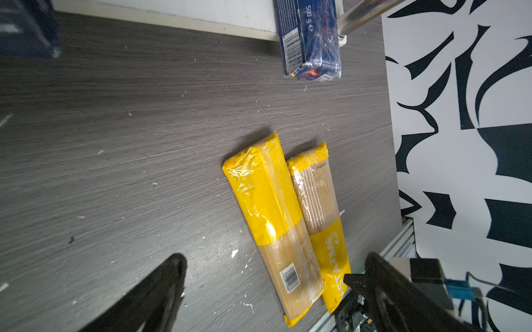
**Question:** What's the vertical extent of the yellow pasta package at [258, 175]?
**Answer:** 3.3 cm.

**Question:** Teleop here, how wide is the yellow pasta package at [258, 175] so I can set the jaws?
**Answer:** 7.9 cm.

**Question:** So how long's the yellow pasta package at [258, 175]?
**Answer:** 26.1 cm.

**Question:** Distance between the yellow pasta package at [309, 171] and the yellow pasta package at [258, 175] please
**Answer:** 10.4 cm.

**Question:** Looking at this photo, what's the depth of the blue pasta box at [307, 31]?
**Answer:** 19.7 cm.

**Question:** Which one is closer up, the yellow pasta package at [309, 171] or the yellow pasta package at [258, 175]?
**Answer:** The yellow pasta package at [258, 175].

